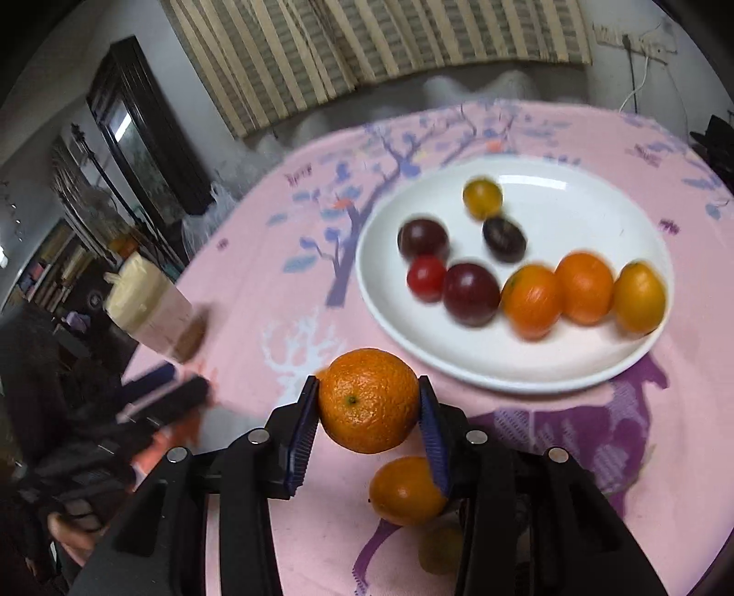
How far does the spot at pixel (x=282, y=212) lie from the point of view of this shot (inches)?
In camera coordinates, the spot at pixel (x=282, y=212) has a depth of 15.9 in.
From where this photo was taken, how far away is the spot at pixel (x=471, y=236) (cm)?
The estimated depth of the spot at pixel (x=471, y=236) from the camera is 22.8 cm.
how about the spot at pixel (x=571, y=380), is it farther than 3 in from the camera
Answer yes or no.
Yes.
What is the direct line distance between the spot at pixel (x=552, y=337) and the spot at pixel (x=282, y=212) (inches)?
A string stretched from the spot at pixel (x=552, y=337) to the spot at pixel (x=282, y=212) would measure 15.5 in.
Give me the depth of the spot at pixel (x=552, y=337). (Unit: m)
In this image, the depth of the spot at pixel (x=552, y=337) is roughly 0.150 m.
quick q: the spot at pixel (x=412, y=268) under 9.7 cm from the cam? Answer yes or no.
No.
